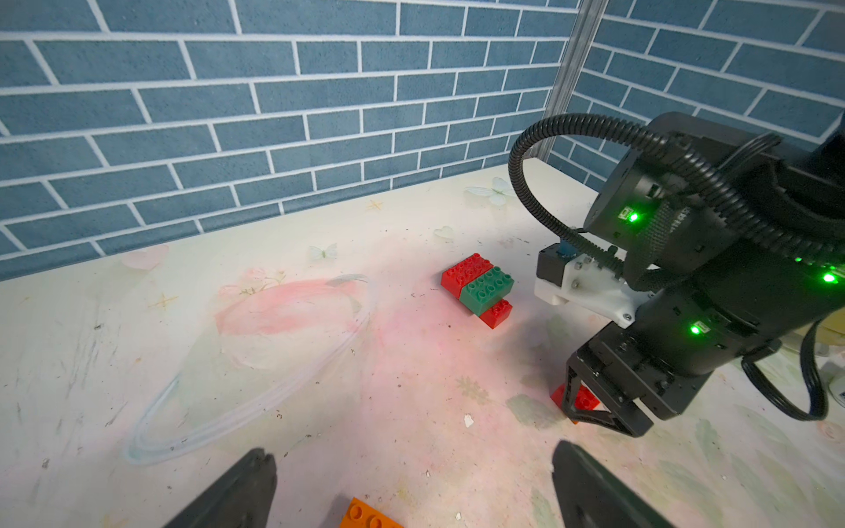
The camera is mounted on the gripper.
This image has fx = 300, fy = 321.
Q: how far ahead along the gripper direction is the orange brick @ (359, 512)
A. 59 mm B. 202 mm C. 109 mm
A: A
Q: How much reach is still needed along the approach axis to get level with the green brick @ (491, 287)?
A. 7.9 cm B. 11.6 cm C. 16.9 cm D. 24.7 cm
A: D
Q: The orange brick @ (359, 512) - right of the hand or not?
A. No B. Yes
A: A
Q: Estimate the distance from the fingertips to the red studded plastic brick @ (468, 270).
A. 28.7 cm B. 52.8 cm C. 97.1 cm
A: A
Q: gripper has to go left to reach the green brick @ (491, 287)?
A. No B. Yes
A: A
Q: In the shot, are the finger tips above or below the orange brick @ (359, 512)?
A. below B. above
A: B
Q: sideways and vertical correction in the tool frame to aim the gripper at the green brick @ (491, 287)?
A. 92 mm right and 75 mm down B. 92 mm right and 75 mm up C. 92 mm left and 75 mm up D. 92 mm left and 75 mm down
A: A
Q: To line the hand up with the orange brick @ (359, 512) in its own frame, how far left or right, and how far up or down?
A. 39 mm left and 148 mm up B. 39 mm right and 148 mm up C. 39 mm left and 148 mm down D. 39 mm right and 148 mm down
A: C
